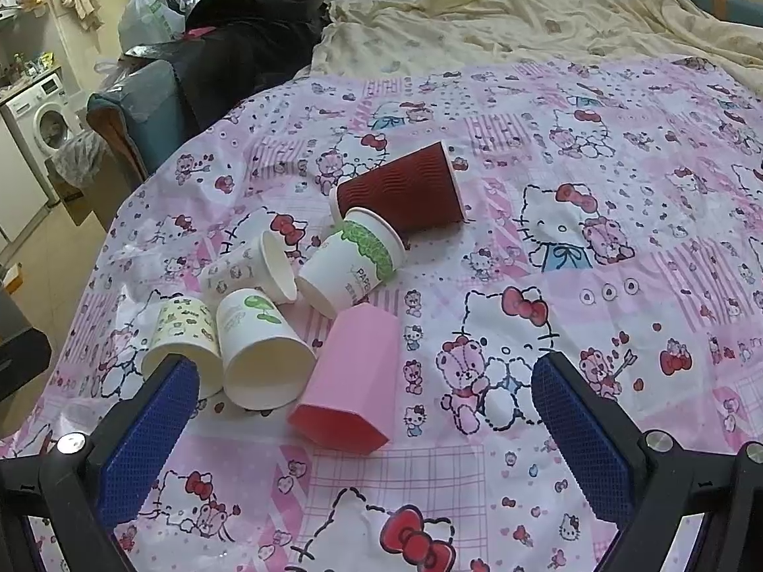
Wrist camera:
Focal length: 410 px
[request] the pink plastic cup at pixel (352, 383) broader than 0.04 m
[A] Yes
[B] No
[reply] [A] Yes
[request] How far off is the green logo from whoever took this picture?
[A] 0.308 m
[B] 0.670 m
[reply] [A] 0.308 m
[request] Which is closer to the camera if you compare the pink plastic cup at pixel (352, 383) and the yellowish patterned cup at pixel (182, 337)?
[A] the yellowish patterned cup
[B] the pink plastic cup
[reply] [B] the pink plastic cup
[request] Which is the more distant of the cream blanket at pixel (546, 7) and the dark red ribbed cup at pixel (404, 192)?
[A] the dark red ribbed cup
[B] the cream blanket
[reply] [B] the cream blanket
